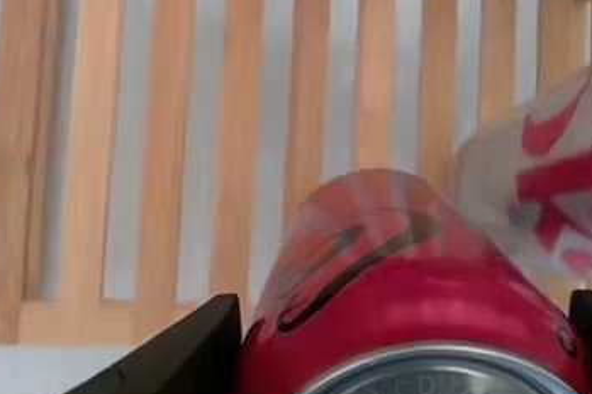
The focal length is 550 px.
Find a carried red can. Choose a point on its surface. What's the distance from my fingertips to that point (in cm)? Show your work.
Where the fingertips would meet: pixel (411, 328), depth ≈ 10.9 cm
Carried red can: pixel (409, 354), depth ≈ 7.4 cm
Forward = object depth − fingertip depth = 7.4 − 10.9 = -3.5 cm
Right of the fingertips ≈ -0.4 cm
Down from the fingertips ≈ -0.2 cm
Total distance = √(forward² + right² + down²) = √((-3.5)² + (-0.4)² + (-0.2)²) = 3.5 cm
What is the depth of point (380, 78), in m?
0.226
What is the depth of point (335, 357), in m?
0.077
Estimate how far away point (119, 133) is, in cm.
20.8
